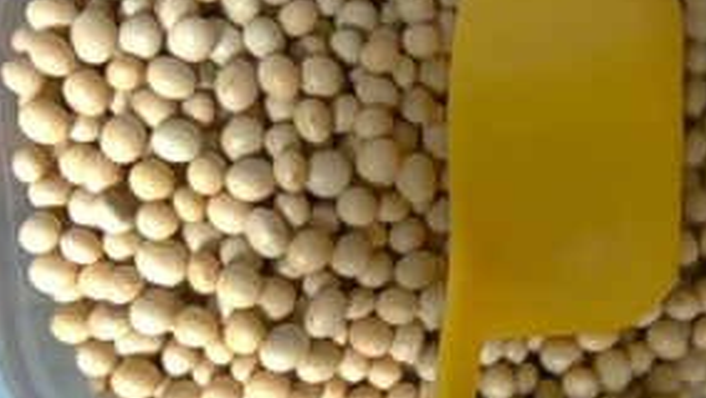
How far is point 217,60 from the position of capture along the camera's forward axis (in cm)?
13.2

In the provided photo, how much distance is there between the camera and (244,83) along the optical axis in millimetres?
130

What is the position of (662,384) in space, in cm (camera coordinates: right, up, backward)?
(5.3, -3.2, -13.2)

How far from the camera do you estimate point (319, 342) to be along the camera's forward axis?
132 millimetres

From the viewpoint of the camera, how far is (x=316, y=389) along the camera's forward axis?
132 millimetres

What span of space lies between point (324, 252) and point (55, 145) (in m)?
0.045

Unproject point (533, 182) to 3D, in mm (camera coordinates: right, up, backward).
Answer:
(25, 2, -112)

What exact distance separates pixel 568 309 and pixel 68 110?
0.083 meters

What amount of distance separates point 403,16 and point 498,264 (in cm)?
4.3

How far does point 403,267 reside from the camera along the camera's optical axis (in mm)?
130

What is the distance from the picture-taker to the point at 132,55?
130 millimetres

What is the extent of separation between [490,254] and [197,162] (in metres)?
0.048

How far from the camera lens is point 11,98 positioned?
12.9 cm

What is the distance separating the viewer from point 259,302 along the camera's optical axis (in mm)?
130

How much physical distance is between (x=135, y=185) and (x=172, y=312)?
0.068 ft

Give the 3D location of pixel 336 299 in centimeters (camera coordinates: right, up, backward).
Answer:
(-0.2, -1.6, -13.0)

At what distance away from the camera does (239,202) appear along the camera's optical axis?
130mm
